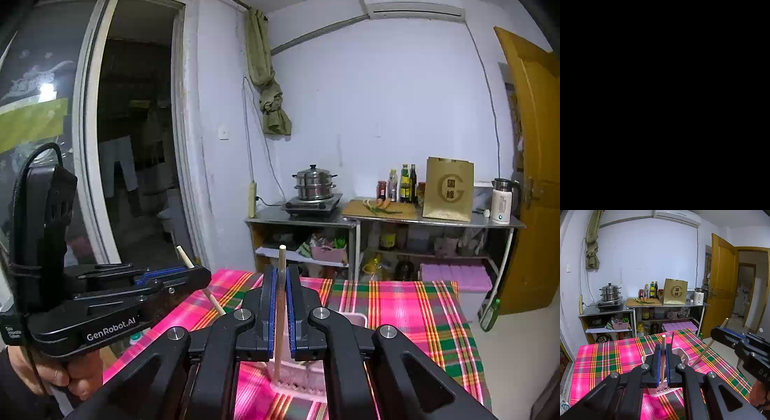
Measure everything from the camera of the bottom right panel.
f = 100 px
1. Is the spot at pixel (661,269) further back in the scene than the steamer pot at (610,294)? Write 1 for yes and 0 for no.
1
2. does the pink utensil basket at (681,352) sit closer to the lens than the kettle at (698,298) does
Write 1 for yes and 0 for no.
1
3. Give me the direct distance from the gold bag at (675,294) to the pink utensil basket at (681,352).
97.3 centimetres
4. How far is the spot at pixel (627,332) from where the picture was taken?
134.1 centimetres
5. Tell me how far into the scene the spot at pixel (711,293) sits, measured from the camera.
145.1 centimetres
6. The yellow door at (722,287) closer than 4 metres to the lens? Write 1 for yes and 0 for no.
1
